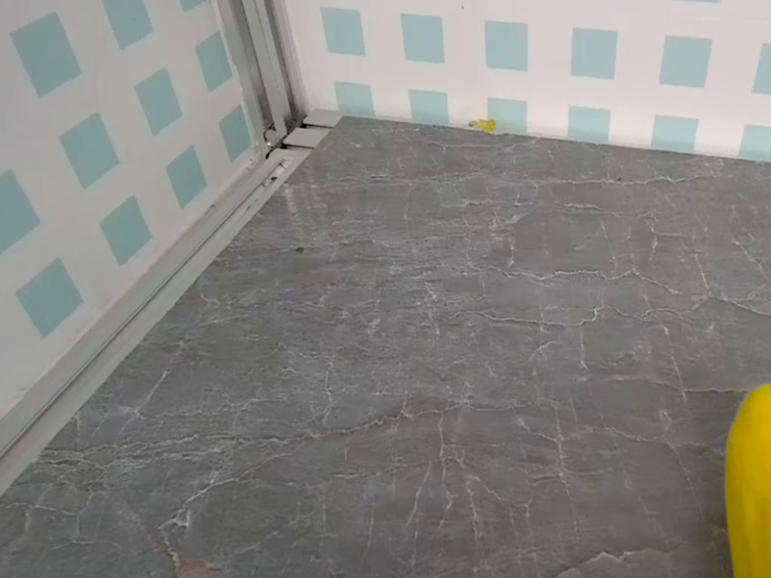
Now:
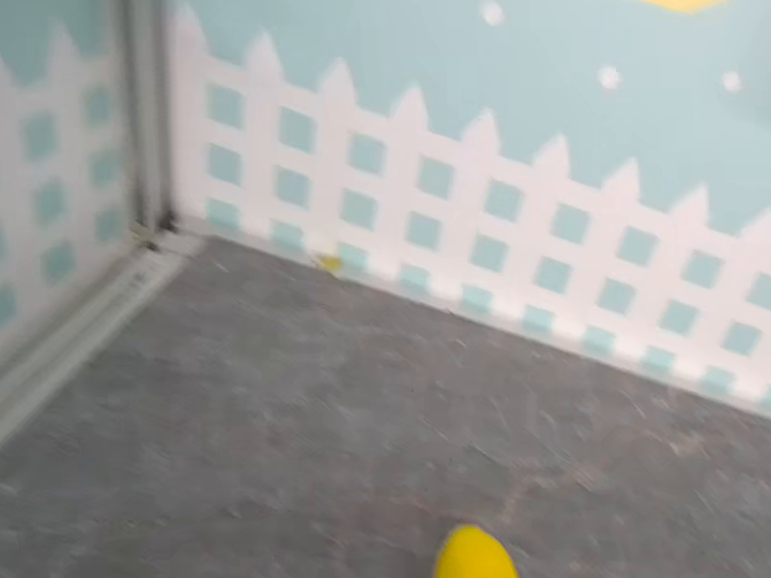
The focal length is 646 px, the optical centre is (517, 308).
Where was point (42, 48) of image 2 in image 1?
out of view
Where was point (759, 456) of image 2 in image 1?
out of view
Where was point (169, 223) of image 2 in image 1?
[299, 121]
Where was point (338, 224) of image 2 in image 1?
[486, 74]
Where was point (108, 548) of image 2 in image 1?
[250, 473]
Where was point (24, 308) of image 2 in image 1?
[155, 226]
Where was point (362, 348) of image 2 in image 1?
[541, 203]
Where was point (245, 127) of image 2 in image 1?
out of view
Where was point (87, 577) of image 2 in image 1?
[226, 512]
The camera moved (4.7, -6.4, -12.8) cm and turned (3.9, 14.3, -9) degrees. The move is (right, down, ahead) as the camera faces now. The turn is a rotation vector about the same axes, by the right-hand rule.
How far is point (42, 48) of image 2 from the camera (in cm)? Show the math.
Match in image 1: out of view, so can't triangulate
Estimated depth: about 42.1 cm
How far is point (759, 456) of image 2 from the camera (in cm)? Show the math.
Match in image 1: out of view, so can't triangulate
Estimated depth: about 52.4 cm
